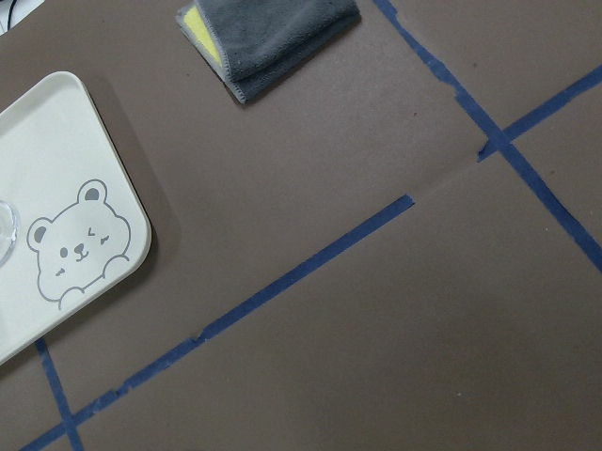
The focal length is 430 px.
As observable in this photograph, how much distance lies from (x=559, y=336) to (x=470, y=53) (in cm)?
20.6

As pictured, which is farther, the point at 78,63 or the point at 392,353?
the point at 78,63

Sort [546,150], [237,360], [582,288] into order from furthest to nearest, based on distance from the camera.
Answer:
1. [237,360]
2. [546,150]
3. [582,288]

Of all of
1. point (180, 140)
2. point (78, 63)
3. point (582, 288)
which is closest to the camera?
point (582, 288)

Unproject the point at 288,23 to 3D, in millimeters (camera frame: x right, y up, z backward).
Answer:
(-11, 161, -350)

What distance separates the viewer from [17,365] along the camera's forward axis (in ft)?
1.234

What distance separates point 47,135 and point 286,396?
0.333 meters

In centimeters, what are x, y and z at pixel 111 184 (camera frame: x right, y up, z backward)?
(-16.9, 3.5, -38.6)

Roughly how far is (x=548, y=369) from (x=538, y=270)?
0.201 feet

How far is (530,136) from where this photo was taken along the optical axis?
0.976 feet

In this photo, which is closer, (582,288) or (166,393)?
(582,288)

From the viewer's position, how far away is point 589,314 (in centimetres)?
26.7

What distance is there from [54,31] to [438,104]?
397 mm

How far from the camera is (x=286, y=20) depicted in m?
0.352

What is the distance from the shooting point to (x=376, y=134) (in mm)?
328

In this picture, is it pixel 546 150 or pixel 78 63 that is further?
pixel 78 63

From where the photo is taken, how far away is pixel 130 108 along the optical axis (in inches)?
15.74

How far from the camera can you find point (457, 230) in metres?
0.298

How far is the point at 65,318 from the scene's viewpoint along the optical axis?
14.23 inches

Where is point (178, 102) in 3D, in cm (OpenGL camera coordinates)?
(-11.0, 10.8, -38.6)

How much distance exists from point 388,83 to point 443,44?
0.049 m

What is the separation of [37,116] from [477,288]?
429 mm

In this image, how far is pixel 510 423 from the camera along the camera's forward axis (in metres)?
0.267
